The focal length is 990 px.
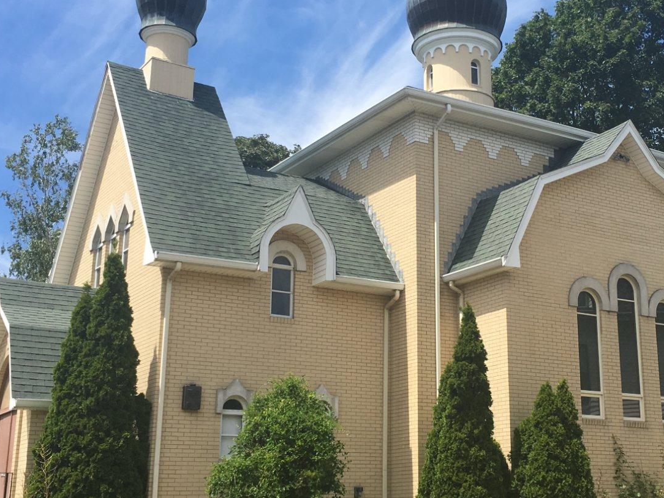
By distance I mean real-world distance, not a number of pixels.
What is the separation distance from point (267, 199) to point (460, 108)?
385cm

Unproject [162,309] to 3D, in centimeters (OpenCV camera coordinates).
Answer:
(-261, 92, 1565)

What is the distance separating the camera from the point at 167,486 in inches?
592

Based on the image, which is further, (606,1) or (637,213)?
(606,1)

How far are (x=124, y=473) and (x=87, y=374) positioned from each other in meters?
1.49

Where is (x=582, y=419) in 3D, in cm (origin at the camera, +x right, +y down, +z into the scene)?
(414, 281, 1606)

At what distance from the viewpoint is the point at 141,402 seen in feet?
49.4

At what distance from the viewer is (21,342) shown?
53.1 feet

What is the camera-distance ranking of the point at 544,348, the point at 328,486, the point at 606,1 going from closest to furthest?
the point at 328,486
the point at 544,348
the point at 606,1

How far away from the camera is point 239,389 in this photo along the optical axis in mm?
15778

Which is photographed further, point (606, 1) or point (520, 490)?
point (606, 1)

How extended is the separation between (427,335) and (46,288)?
6.87 meters

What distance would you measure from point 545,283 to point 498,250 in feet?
4.03

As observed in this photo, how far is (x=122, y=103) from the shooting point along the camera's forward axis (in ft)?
60.7

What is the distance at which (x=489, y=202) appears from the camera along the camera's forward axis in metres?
17.4

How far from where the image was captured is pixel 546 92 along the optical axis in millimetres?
29039

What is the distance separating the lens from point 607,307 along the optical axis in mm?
17029

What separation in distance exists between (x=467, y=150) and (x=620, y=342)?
4.43m

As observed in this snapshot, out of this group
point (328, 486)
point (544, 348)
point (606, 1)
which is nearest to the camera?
point (328, 486)

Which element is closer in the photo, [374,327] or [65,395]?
[65,395]

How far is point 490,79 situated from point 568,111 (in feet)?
25.1

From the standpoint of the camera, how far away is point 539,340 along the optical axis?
16036mm

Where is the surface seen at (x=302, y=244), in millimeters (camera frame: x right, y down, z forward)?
(-494, -78, 16946)
